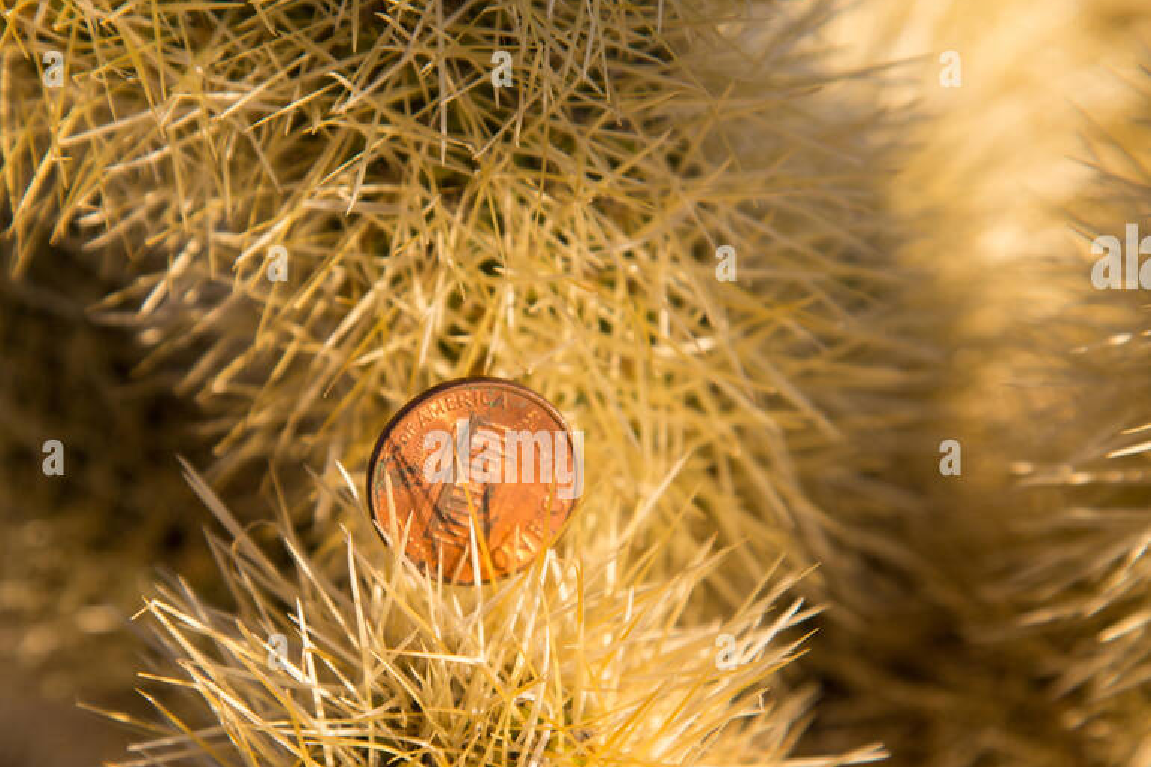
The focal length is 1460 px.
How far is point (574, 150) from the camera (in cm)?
12.9
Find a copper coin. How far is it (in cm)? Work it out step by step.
Location: (474, 477)
Edge pixels: (372, 515), (582, 437)
Size in pixels = √((582 − 372)² + (515 − 437)²) = 224 px
True size ≈ 1.9 cm
Distance = focal length × true size / size in pixels = 1460 × 1.9 / 224 = 12.4 cm
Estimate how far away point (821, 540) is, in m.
0.159
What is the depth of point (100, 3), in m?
0.122
